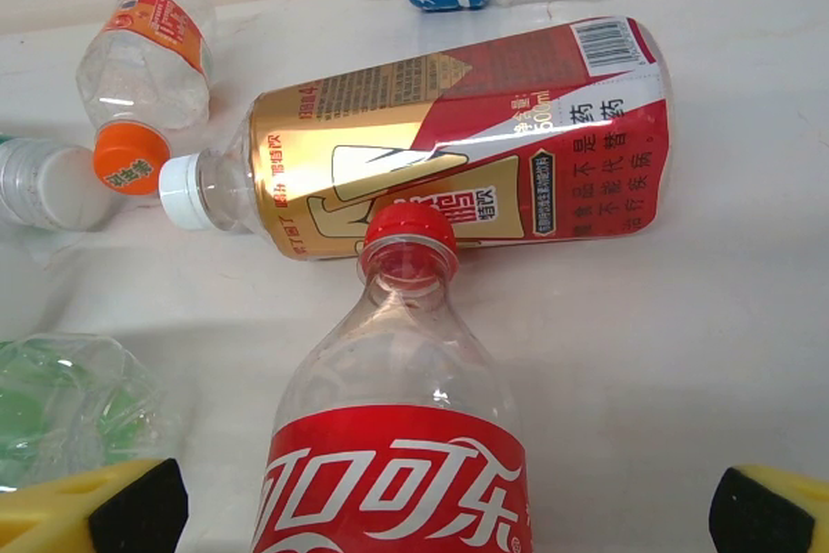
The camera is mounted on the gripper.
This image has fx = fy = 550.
A laser rangefinder at the camera fires one pulse that strikes both the orange-capped bottle at (138, 60) and the red-labelled cola bottle at (401, 488). Does the reflection off the orange-capped bottle at (138, 60) come back earlier?

no

If this photo were turned upside down, would the red-labelled cola bottle at (401, 488) show up to the left or right of the orange-capped bottle at (138, 60)?

left

If the gold-and-red bottle at (456, 143) tows the orange-capped bottle at (138, 60) behind it, which way is the pair heading in the image, left or right?

right

Dragging both straight at the camera, does the orange-capped bottle at (138, 60) reach it after the red-labelled cola bottle at (401, 488)?

yes

